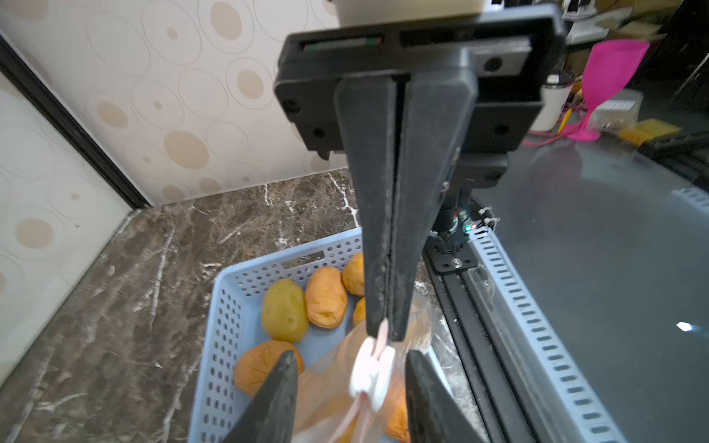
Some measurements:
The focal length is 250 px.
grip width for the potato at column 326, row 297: 6.2 cm
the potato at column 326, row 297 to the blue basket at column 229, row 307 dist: 14.7 cm
